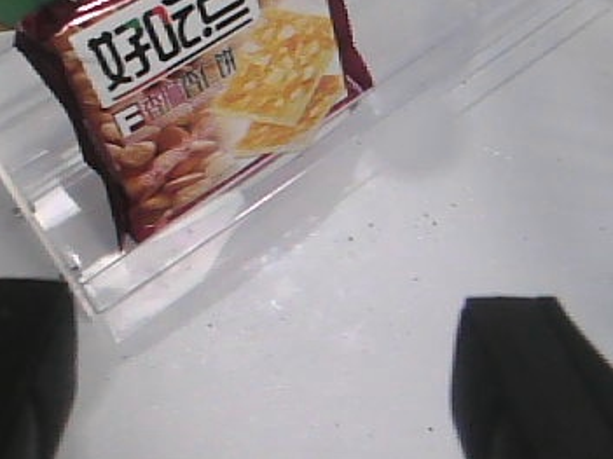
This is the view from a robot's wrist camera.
How far apart, point to point, are the spot at pixel (493, 290) and the maroon-edged cracker bag seen at (199, 56)?
Answer: Just about 17.0 centimeters.
How far away does the maroon-edged cracker bag seen at (199, 56) sit from the point where this was shot?
Answer: Looks like 35.5 centimeters.
Checking: how far is the spot at pixel (578, 68) from my camera right now?
Answer: Approximately 46.3 centimeters.
Check which of the spot at pixel (493, 290) and the spot at pixel (418, 63) is farther from the camera.
Answer: I think the spot at pixel (418, 63).
Camera-to-spot at pixel (25, 93) range?
Answer: Its depth is about 46.7 centimeters.
